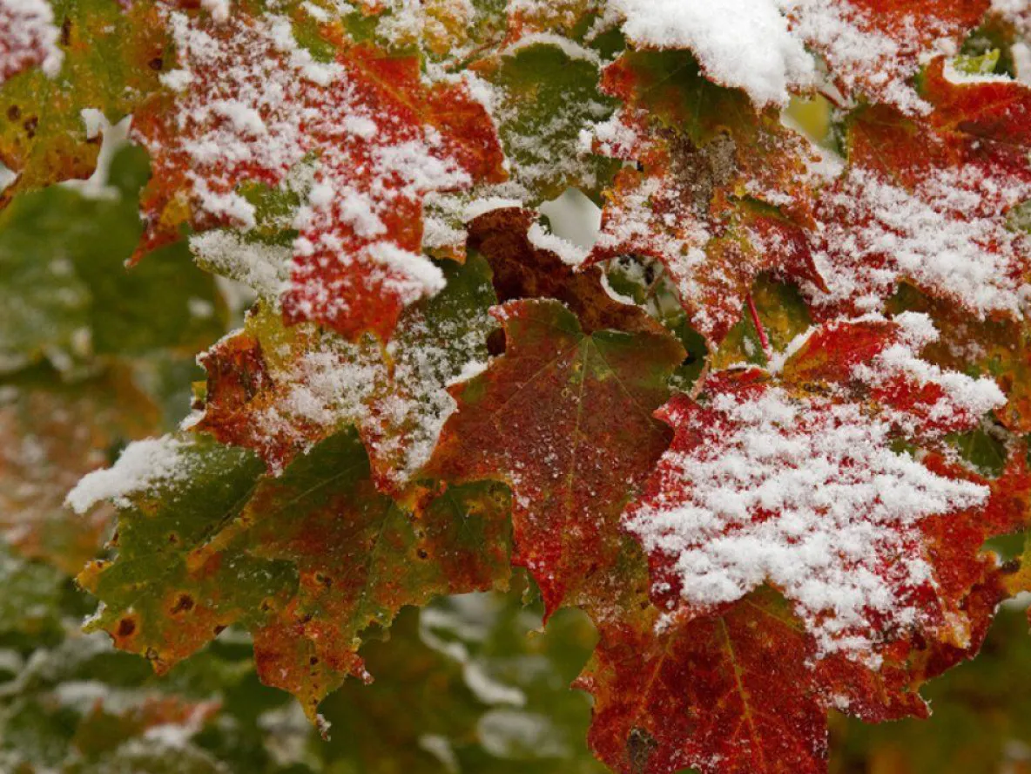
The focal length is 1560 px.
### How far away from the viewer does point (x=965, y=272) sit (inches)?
12.2 in

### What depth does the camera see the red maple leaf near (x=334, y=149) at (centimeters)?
28.7 cm

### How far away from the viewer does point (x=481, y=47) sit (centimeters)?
31.2 cm

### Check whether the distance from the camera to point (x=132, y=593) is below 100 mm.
No

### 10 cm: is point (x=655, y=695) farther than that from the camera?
Yes

